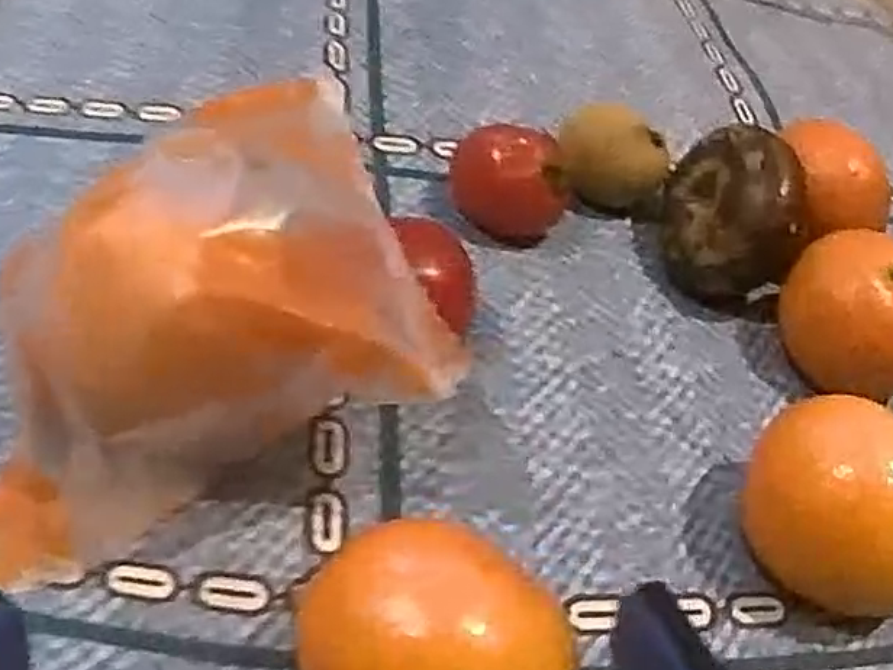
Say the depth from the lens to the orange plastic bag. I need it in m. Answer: 0.128 metres
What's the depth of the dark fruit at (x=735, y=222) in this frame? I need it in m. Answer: 0.185 metres
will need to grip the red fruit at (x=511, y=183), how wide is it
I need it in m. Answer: 0.028 metres
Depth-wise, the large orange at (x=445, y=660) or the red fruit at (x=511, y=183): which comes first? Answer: the large orange
